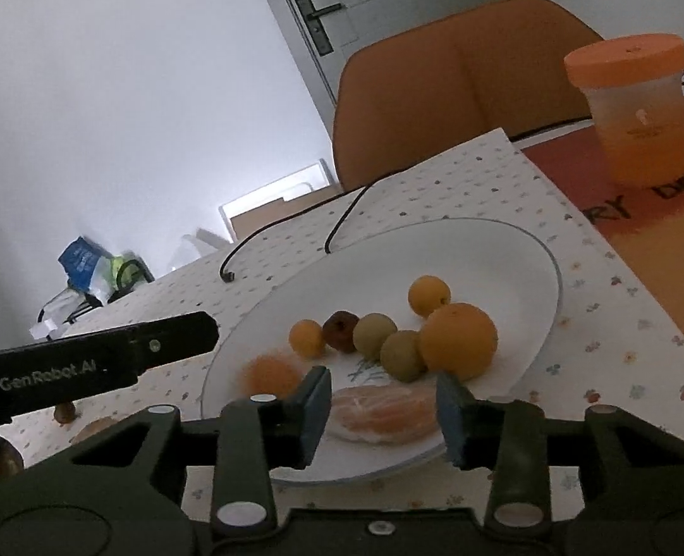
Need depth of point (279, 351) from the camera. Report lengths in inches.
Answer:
11.6 in
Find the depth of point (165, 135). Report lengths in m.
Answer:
1.703 m
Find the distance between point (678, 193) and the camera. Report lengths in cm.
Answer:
27.6 cm
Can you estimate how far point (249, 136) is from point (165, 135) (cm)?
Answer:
34.6 cm
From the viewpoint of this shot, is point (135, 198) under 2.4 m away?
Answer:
Yes
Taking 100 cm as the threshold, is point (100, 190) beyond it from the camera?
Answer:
Yes
